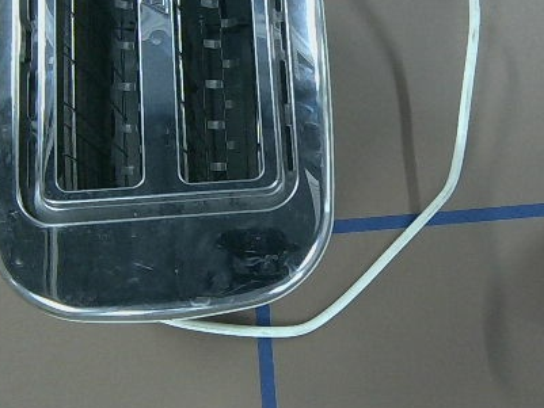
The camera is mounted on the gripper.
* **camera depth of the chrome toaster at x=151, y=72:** 287 mm.
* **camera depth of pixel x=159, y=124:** 283 mm.
